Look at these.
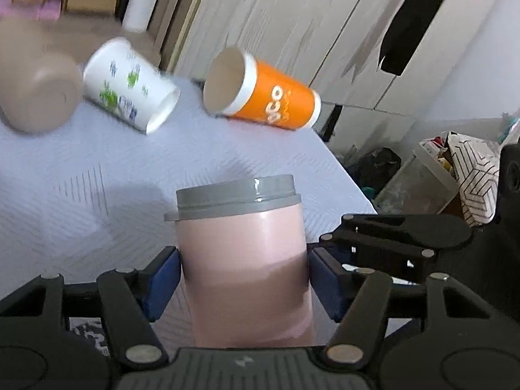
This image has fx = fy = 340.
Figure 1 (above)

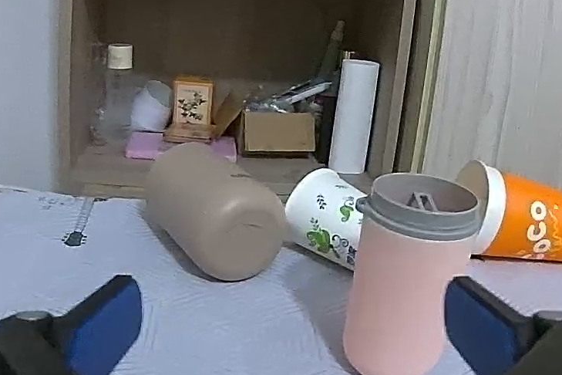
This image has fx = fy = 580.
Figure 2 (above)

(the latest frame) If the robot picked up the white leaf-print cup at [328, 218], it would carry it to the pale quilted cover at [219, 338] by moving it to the left in the frame.
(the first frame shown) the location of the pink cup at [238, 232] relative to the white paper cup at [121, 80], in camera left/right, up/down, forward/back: 0.108 m to the right, 0.107 m down and 0.158 m back
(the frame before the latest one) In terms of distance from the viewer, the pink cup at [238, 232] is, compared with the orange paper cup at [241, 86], closer.
